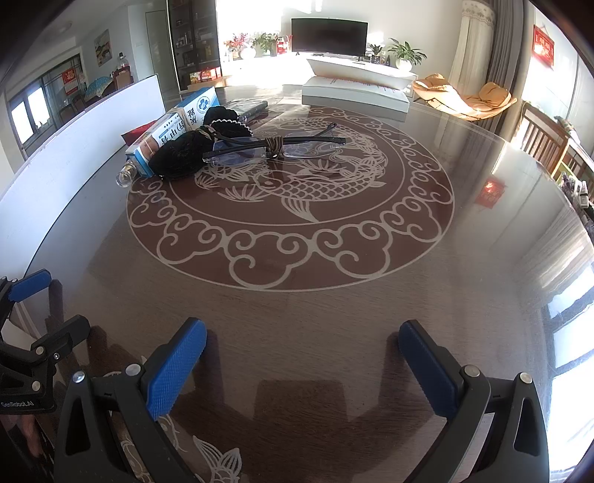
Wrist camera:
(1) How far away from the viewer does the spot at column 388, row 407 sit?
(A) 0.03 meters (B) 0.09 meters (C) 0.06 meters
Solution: (B)
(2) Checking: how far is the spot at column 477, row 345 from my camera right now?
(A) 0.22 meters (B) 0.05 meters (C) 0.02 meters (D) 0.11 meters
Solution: (D)
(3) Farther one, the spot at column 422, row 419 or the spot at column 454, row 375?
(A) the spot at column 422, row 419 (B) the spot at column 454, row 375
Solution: (A)
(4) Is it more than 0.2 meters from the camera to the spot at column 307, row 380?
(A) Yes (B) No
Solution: (B)
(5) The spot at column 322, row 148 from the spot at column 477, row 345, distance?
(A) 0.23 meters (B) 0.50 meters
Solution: (A)
